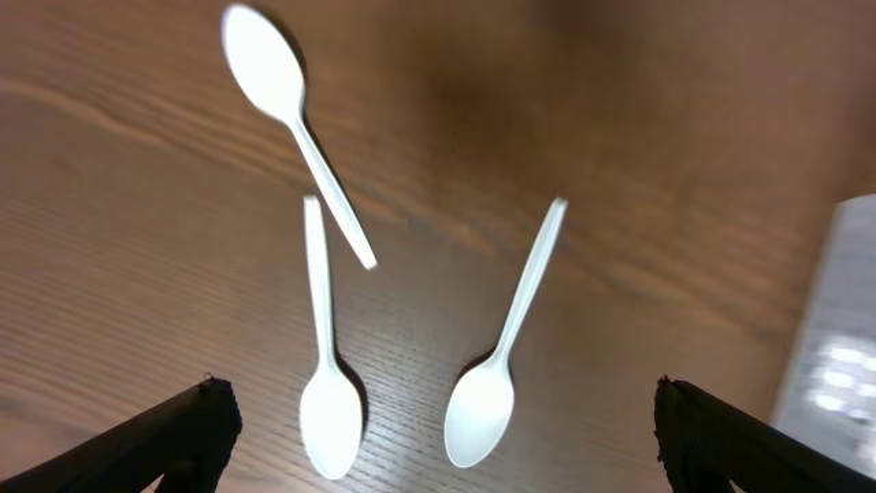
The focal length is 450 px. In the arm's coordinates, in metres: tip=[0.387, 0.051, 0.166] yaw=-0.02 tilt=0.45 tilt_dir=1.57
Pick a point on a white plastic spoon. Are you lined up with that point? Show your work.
White plastic spoon: pixel (482, 399)
Where the gripper would land: (442, 301)
Error right in the picture ~ 0.025 m
Error up in the picture ~ -0.059 m
Picture right, in the arm's axes = (cos(yaw), sin(yaw)) = (cos(-0.02), sin(-0.02)) = (1.000, -0.020)
Picture up, in the arm's axes = (-sin(yaw), cos(yaw)) = (0.020, 1.000)
Move = error right * picture right + error up * picture up = 0.025 * (1.000, -0.020) + (-0.059) * (0.020, 1.000) = (0.024, -0.059) m
Target = tip + move = (0.387, 0.051) + (0.024, -0.059) = (0.411, -0.008) m
Distance to move = sqrt(0.024**2 + (-0.059)**2) = 0.064 m
Lined up (within 0.02 m)? 0.064 >= 0.02, so no
